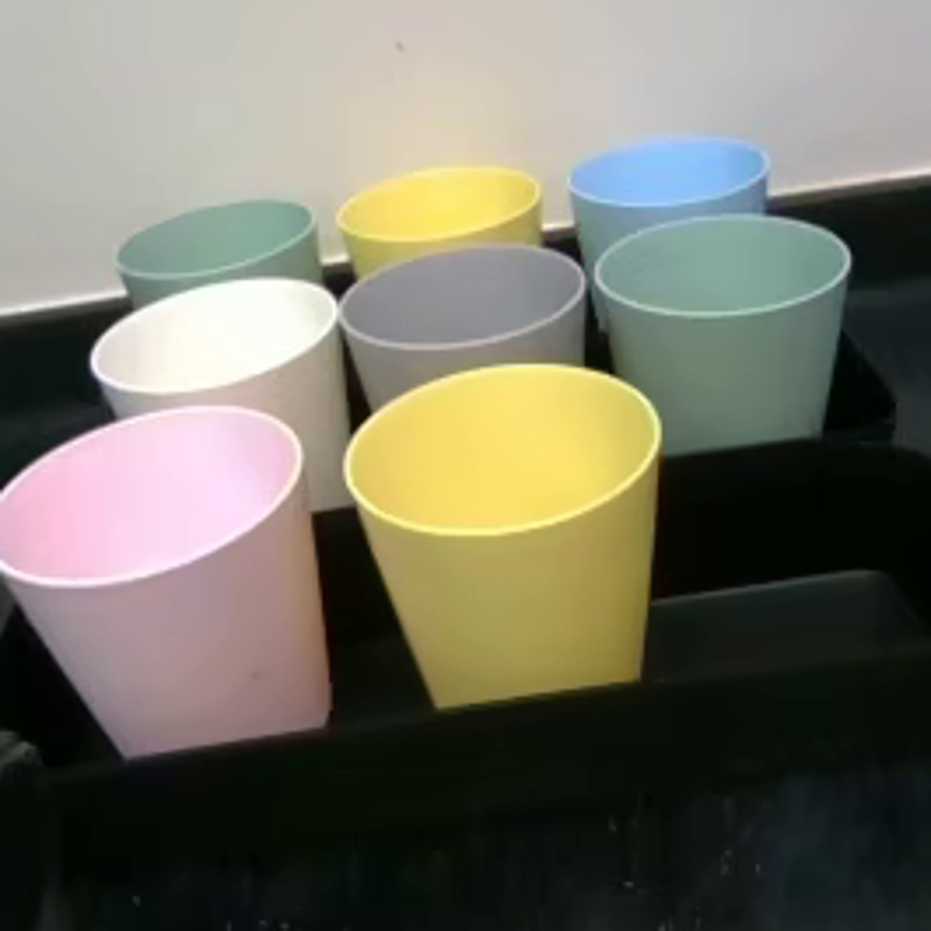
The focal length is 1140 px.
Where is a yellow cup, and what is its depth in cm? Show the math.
Position in the image: (502, 467)
Opposite edges: (491, 367), (538, 689)
Apparent size = sqrt((538 - 491)^2 + (689 - 367)^2) = 325 px
Real size: about 8.2 cm
Distance = focal length * real size / apparent size = 1140 * 8.2 / 325 = 28.8 cm
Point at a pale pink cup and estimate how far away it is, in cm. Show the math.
Position in the image: (152, 523)
Opposite edges: (130, 420), (183, 748)
Apparent size = sqrt((183 - 130)^2 + (748 - 420)^2) = 332 px
Real size: about 8.5 cm
Distance = focal length * real size / apparent size = 1140 * 8.5 / 332 = 29.2 cm
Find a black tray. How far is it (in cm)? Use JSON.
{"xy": [838, 579], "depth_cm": 33.6}
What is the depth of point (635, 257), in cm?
35.3
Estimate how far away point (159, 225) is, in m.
0.411
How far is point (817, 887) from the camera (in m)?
0.253
